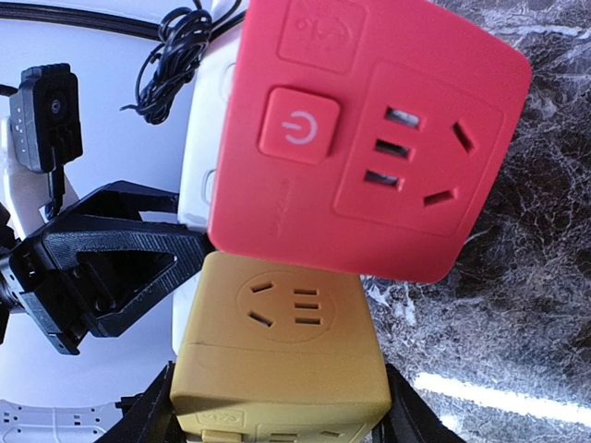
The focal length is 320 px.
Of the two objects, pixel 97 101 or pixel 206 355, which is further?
pixel 97 101

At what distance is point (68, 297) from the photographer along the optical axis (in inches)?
5.23

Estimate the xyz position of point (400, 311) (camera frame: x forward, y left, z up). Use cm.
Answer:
(18.6, -7.1, -5.6)

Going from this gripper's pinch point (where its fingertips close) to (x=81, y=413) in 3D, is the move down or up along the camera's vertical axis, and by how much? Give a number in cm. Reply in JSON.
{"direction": "down", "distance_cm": 20.3}

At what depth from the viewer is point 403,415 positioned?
0.208ft

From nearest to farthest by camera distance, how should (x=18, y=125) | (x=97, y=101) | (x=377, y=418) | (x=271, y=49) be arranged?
(x=271, y=49) < (x=377, y=418) < (x=18, y=125) < (x=97, y=101)

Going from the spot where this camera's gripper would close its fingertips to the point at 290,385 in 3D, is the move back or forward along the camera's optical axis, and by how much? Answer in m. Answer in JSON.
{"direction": "back", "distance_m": 0.023}

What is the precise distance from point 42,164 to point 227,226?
123 mm

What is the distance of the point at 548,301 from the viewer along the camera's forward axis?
0.110 meters

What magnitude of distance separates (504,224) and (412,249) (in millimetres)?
104

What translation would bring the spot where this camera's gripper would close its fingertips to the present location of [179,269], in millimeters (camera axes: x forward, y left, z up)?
(39, 47, 31)

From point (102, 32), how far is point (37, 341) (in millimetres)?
675

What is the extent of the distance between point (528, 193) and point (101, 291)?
21.8 cm

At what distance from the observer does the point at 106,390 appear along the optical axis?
1.726ft

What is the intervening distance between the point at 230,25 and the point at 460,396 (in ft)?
0.685

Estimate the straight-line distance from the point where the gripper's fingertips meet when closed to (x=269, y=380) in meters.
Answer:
0.026

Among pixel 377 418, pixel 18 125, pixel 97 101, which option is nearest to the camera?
pixel 377 418

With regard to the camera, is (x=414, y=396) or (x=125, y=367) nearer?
(x=414, y=396)

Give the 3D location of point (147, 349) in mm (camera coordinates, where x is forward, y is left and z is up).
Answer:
(578, 289, -263)

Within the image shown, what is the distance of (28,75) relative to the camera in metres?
0.103

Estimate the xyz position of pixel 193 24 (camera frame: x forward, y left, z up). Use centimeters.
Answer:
(9.3, 3.3, 7.0)

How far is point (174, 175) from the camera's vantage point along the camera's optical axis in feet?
2.072

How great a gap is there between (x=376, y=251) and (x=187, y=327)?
56 mm

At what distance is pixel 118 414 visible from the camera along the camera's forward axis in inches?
13.18

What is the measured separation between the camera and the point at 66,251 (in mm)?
121

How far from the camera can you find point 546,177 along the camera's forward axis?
0.115 meters

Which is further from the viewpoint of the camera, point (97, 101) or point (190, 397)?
point (97, 101)
